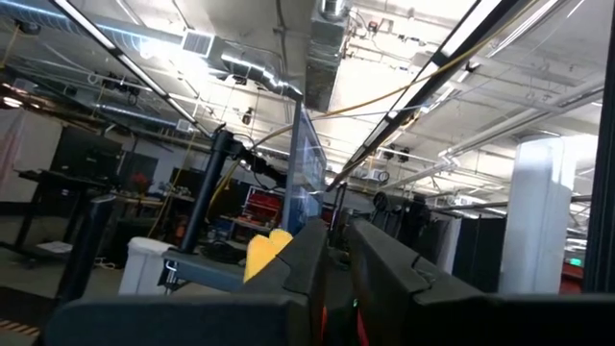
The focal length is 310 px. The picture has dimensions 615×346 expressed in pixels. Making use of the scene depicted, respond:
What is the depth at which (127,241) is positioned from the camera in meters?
3.61

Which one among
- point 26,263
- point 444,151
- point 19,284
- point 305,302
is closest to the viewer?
point 305,302

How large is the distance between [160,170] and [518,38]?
4961 millimetres

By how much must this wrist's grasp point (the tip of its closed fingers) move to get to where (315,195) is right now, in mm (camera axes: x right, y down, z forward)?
(12, 60, 1142)

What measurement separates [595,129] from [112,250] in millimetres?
5506

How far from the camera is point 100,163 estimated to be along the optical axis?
346.5 centimetres

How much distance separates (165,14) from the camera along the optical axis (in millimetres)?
3501

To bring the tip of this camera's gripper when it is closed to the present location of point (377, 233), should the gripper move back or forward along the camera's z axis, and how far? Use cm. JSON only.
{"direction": "back", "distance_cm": 2.0}

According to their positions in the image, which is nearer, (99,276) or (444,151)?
(99,276)

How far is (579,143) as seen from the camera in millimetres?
3590

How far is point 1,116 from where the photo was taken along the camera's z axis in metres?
3.80

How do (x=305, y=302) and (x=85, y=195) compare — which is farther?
(x=85, y=195)

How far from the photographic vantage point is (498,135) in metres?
3.81

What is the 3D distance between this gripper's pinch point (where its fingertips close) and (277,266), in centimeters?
4.4

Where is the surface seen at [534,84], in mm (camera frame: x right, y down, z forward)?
(2154, -881, 2954)

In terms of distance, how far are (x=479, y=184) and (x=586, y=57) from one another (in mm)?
2937

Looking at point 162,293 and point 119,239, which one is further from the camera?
point 119,239

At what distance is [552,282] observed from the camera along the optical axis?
335.1 centimetres

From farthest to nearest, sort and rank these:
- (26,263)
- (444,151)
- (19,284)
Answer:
(444,151) → (26,263) → (19,284)

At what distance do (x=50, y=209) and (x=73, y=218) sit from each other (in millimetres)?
256

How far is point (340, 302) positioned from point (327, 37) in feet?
8.93

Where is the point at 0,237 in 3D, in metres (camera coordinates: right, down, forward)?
(-3.271, 0.654, 3.259)

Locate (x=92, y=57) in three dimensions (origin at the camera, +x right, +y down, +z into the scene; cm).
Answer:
(-322.6, -176.1, 456.6)

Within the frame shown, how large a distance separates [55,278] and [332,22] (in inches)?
132.36

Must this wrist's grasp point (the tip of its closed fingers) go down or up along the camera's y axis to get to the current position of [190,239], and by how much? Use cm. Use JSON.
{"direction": "down", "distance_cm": 17.5}

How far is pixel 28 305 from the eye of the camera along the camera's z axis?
2.30 meters

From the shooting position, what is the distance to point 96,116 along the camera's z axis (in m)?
5.08
